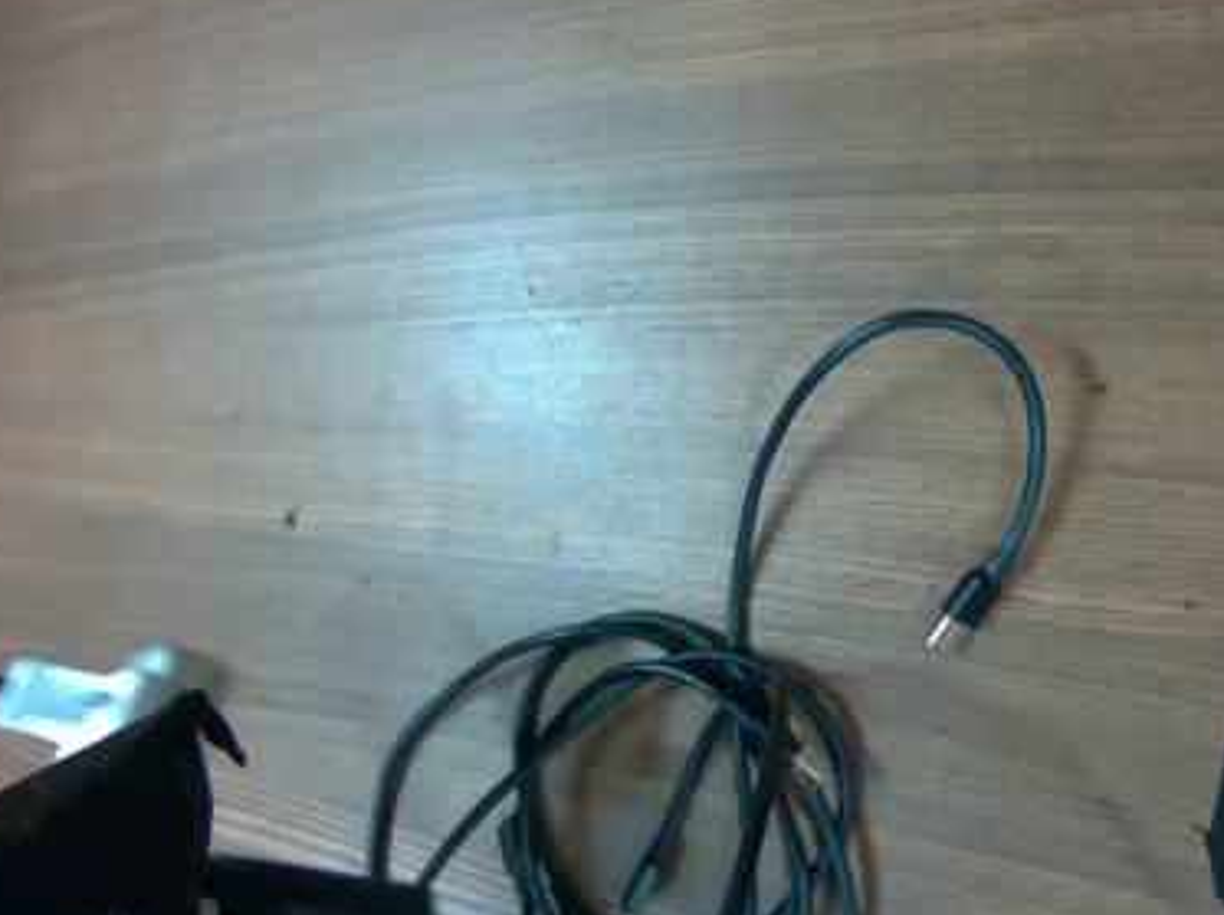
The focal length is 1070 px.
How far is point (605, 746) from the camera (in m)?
0.427
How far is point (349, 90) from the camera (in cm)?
53.3
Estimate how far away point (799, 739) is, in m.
0.394
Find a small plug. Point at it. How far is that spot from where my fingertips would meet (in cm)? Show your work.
Where the fingertips would meet: at (724, 775), depth: about 9.5 cm
Small plug: at (976, 595), depth: about 37.2 cm
Ahead = object depth - fingertip depth = 37.2 - 9.5 = 27.7 cm
Right of the fingertips: about 8.7 cm
Down from the fingertips: about 3.9 cm
Total distance = sqrt(ahead^2 + right^2 + down^2) = sqrt(27.7^2 + 8.7^2 + 3.9^2) = 29.3 cm
